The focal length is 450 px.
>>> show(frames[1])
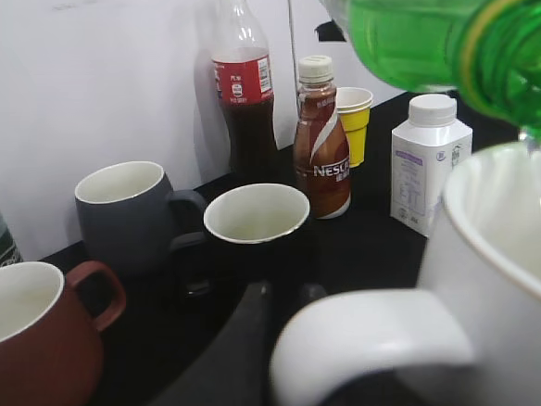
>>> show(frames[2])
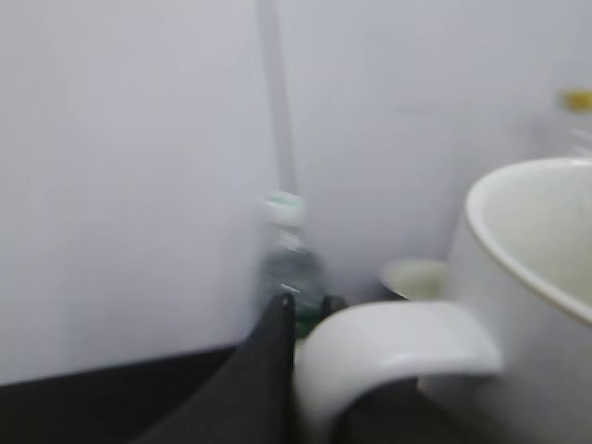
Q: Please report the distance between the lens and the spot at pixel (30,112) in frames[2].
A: ~15.1 inches
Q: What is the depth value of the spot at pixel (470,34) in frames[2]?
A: ~18.1 inches
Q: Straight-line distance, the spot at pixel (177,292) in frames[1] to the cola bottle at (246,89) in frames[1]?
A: ~8.2 inches
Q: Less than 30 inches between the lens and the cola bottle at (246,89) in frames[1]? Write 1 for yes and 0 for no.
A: 1
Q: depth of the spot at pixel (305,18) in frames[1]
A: ~21.8 inches
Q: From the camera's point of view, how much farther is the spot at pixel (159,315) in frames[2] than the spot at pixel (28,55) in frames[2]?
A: ~2.9 inches
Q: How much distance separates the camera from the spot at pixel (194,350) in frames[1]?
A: ~12.8 inches
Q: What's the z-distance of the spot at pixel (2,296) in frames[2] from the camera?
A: ~16.1 inches
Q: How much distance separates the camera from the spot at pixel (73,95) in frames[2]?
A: ~15.2 inches
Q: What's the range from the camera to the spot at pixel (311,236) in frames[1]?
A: ~13.2 inches
